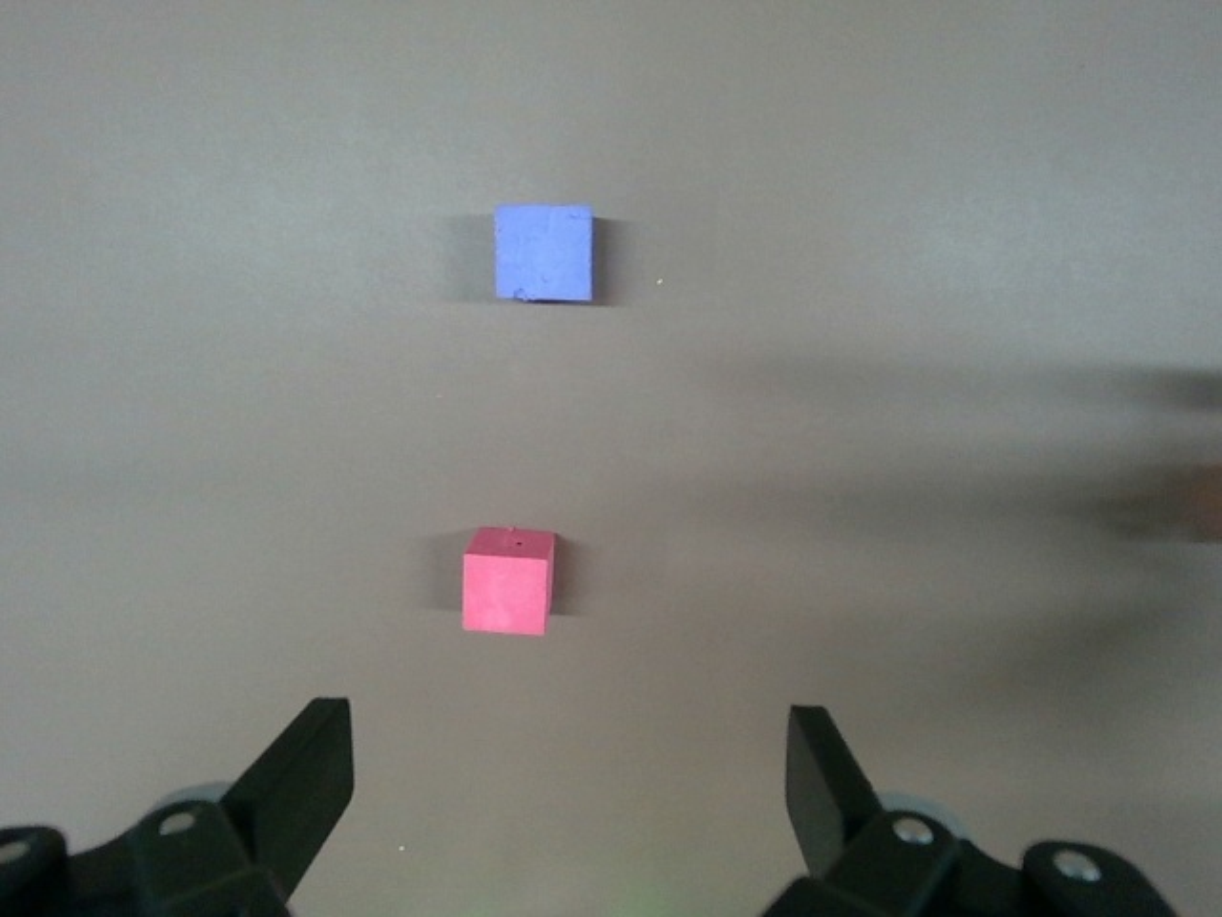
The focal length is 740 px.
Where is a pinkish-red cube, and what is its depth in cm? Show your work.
Location: (508, 585)
Opposite edges: (503, 632), (510, 529)
Apparent size = √((510 - 503)² + (632 - 529)²) = 103 px
Actual size ≈ 7.8 cm
Depth = focal length · actual size / apparent size = 740 · 7.8 / 103 = 56.0 cm
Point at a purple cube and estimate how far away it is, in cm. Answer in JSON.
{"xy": [545, 251], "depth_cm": 47.9}
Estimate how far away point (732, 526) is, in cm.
58.0
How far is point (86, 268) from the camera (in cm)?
53.2
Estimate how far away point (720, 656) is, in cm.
60.6
